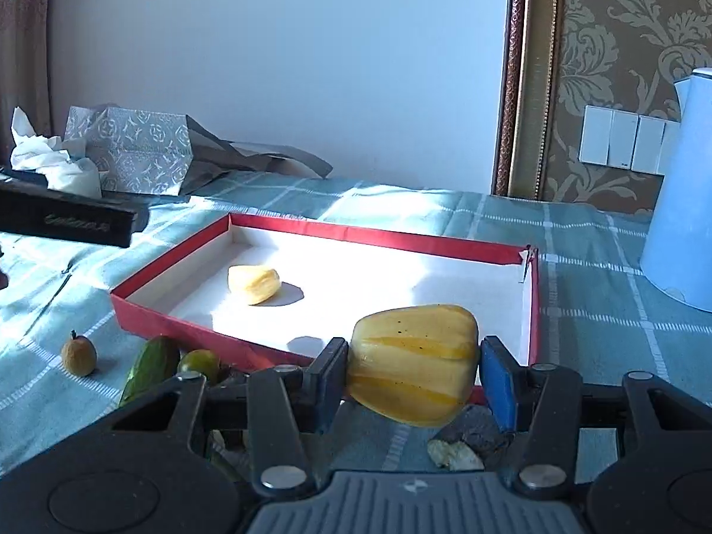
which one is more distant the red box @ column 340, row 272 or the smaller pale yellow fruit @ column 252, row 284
the red box
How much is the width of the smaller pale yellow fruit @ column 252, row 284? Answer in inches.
1.3 inches
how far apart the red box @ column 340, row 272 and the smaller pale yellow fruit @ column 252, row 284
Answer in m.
0.088 meters
